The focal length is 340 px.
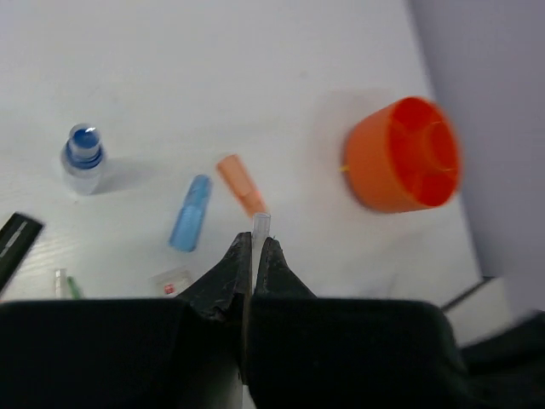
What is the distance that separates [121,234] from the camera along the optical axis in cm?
32.6

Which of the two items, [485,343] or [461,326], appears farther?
[461,326]

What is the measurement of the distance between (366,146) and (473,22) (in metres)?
0.362

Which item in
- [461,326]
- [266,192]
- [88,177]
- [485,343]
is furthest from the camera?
[461,326]

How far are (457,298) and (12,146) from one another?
0.654m

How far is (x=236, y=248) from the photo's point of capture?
0.410 feet

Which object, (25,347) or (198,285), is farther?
(198,285)

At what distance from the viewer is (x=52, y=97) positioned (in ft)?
1.023

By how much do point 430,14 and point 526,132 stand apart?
28.1 cm

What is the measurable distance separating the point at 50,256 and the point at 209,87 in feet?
0.800

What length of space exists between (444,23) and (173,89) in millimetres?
530

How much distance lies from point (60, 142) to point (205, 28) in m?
0.217

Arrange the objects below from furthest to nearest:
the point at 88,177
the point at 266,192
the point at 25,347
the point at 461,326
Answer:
the point at 461,326, the point at 266,192, the point at 88,177, the point at 25,347

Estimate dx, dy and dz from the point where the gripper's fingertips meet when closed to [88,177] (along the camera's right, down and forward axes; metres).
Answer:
(-0.133, -0.039, 0.101)

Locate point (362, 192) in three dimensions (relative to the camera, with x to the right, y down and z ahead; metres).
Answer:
(0.121, -0.021, 0.452)

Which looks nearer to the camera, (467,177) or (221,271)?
(221,271)

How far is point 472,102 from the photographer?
60.0 centimetres

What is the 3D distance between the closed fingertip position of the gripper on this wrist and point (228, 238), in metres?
0.236

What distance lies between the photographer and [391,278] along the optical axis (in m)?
0.501

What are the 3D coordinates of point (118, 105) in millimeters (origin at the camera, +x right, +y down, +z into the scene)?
(-158, -105, 341)

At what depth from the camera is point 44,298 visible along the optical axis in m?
0.288

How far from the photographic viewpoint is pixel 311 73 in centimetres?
47.9

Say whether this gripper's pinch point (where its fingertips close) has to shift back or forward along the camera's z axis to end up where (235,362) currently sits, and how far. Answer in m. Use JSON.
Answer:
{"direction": "back", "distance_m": 0.082}

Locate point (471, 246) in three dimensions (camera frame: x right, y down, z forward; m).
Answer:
(0.371, 0.073, 0.619)

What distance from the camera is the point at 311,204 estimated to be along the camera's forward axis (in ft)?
1.462

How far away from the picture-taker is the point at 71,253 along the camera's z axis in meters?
0.303

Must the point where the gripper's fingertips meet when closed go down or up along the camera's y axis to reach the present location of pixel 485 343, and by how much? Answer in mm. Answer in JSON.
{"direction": "down", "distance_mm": 74}
